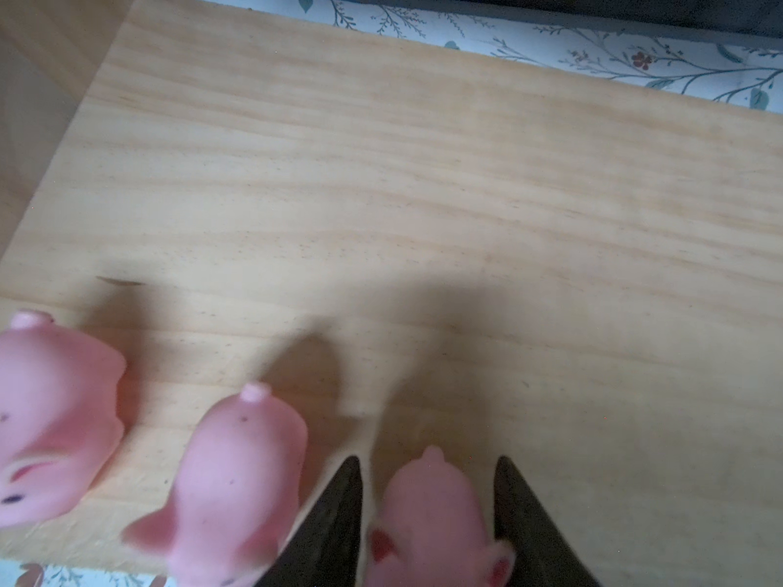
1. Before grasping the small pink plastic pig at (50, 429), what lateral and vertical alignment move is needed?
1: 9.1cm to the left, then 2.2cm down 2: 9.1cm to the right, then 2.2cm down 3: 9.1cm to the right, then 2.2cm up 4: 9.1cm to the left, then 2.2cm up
4
